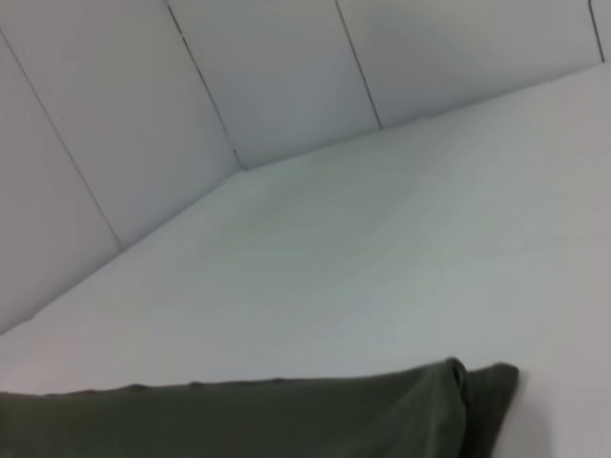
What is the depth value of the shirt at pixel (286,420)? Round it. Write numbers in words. Thirty-eight centimetres
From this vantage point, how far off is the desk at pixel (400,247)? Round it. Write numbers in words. Fifty-seven centimetres
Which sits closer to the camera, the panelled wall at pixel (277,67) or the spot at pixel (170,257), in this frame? The spot at pixel (170,257)
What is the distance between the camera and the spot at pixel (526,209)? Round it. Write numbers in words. Fifty-three centimetres
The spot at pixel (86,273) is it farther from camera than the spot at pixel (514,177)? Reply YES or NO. YES
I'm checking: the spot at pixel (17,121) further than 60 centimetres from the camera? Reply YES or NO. YES
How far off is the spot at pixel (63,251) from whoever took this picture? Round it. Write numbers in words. One hundred centimetres
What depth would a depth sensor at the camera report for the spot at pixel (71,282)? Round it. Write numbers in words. One hundred centimetres
